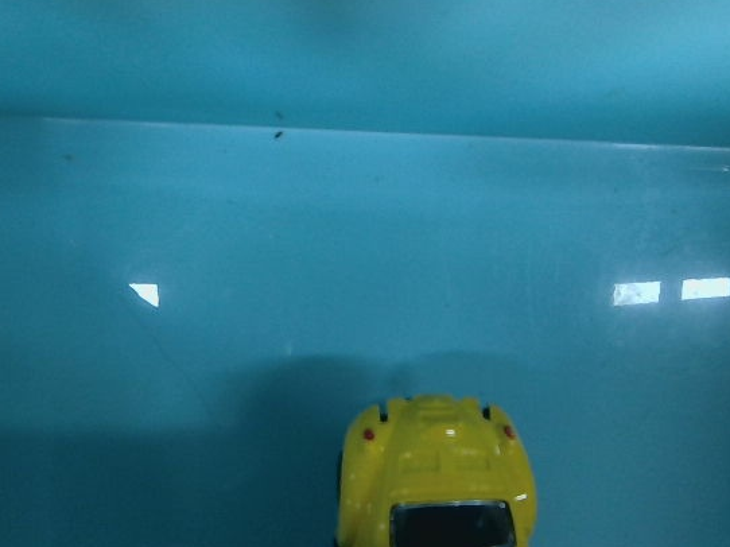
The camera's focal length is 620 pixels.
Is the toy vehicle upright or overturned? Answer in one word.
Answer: Upright
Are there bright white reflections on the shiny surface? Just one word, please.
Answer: Yes
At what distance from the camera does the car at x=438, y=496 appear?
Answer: 5.0in.
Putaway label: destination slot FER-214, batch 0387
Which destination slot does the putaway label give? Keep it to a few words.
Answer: Slot FER-214
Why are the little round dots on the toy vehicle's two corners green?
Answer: They're red, not green.
